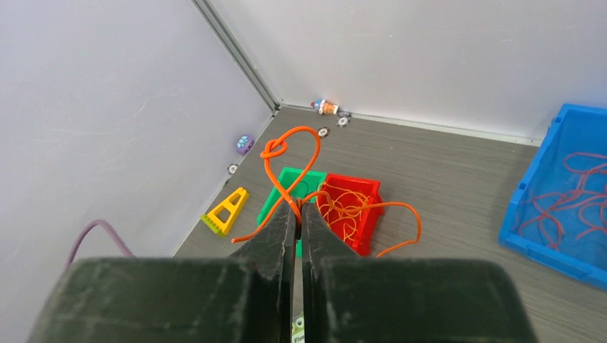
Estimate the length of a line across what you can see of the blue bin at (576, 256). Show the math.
Real size ≈ 22.8 cm
Edges: (552, 120), (552, 268)
Size in pixels = 268 - 120 = 148 px
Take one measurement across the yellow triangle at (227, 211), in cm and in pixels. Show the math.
Real size ≈ 13.5 cm
Edges: (211, 228), (247, 191)
Size in pixels = sqrt((247 - 211)^2 + (228 - 191)^2) = 52 px
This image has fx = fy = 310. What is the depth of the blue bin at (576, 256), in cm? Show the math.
Distance = focal length * real size / size in pixels = 310 * 22.8 / 148 = 47.8 cm
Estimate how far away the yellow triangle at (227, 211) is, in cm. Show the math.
Distance = focal length * real size / size in pixels = 310 * 13.5 / 52 = 80.5 cm
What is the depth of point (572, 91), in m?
0.496
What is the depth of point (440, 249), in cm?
56.0
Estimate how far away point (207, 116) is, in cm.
89.8
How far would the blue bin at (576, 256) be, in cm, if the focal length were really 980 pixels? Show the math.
Distance = focal length * real size / size in pixels = 980 * 22.8 / 148 = 151.0 cm
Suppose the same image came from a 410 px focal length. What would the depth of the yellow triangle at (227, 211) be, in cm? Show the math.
Distance = focal length * real size / size in pixels = 410 * 13.5 / 52 = 106.4 cm
